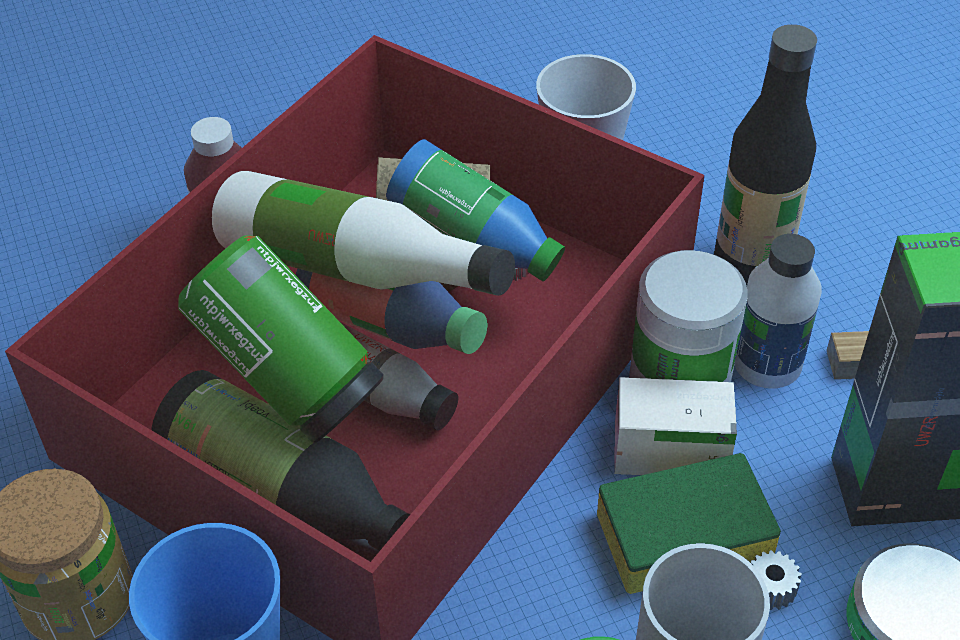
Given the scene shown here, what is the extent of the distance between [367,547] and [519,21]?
23.68 inches

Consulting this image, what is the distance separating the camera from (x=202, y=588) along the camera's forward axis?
2.870 ft

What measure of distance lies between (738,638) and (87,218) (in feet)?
2.092

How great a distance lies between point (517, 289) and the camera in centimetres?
110.9

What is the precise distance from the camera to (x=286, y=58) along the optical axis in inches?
51.52

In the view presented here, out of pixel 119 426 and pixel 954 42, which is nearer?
pixel 119 426

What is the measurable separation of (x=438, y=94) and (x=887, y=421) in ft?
1.488

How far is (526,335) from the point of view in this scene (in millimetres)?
1077

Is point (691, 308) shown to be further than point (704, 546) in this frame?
Yes

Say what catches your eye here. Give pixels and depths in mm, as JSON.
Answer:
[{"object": "gear", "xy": [781, 576], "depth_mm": 928}, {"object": "box", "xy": [672, 423], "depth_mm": 956}]

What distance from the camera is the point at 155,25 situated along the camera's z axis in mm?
1344

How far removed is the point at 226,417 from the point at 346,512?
10.7 cm

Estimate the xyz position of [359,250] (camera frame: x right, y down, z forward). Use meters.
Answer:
(-0.080, -0.046, 0.935)

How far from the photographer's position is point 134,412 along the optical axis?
1032 millimetres

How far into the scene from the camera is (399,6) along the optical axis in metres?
1.360

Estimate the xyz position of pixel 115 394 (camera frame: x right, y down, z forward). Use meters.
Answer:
(-0.268, 0.055, 1.035)

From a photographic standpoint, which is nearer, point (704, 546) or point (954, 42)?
point (704, 546)

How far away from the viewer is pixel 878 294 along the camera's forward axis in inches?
43.52
